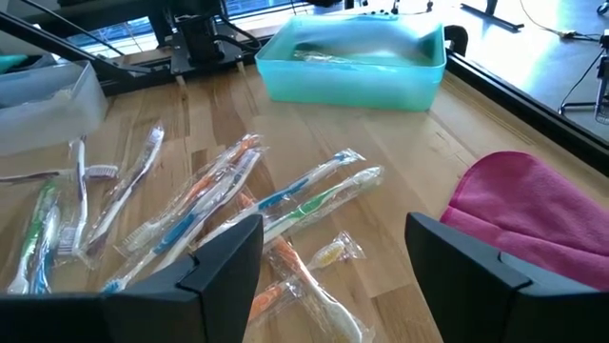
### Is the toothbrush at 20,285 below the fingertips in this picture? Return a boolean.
True

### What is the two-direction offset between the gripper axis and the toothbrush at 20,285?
261 millimeters to the left / 129 millimeters down

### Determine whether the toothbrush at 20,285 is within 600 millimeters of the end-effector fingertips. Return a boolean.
True

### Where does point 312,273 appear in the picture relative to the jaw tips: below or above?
Below

